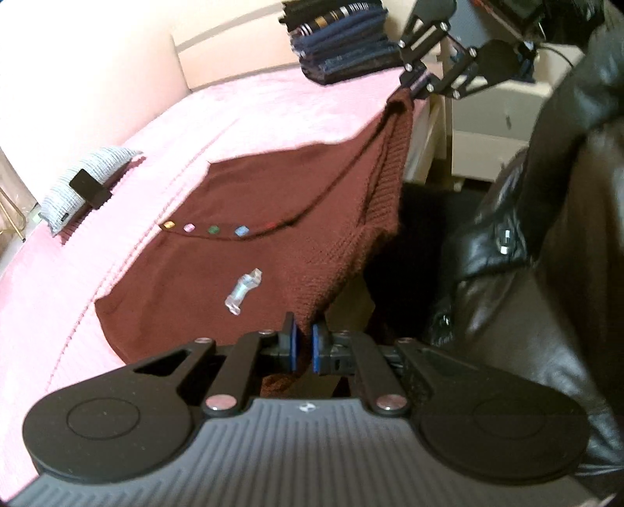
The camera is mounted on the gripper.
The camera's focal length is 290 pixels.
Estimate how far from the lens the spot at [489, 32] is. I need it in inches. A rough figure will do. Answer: Approximately 7 inches.
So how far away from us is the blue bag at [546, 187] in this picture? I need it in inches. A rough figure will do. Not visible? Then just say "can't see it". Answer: can't see it
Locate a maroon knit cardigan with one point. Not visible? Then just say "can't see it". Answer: [250, 203]
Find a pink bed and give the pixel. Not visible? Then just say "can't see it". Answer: [165, 162]
